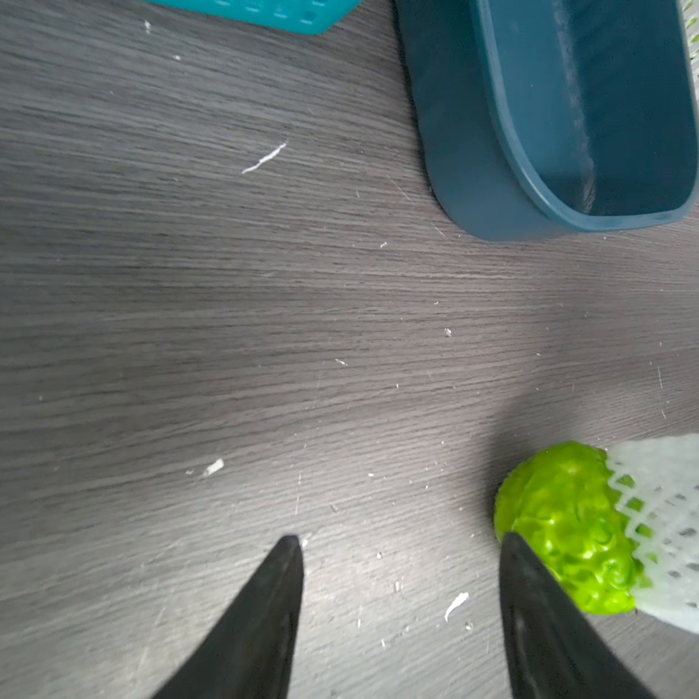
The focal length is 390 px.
Question: To hide the bumpy green custard apple located at (555, 498), which half of the photo should you cover, the right or left?
Answer: right

Question: Would telling the robot to swing its gripper leftward in the camera frame send it away from it or toward it, with respect to the bumpy green custard apple located at (555, 498)?
Answer: away from it

